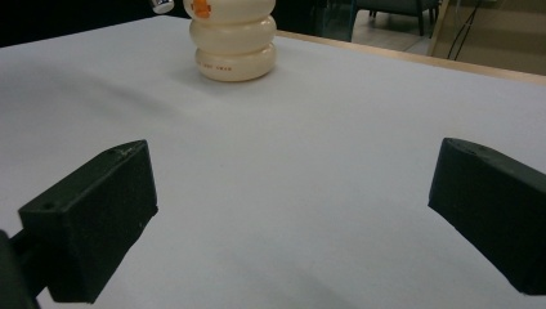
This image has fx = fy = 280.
Subtracting the depth of the point at (116, 281) from that of the point at (347, 157) gives 7.3 centimetres.
Subtracting the depth of the point at (486, 215) from that of the point at (309, 207) gives 10.2 centimetres.
Subtracting the depth of the point at (417, 186) from that of the point at (502, 54) gives 100.6 centimetres.
The camera sees the point at (236, 75) at a depth of 32.2 centimetres.
The point at (236, 75) and the point at (417, 186) sit about 22.4 centimetres from each other.
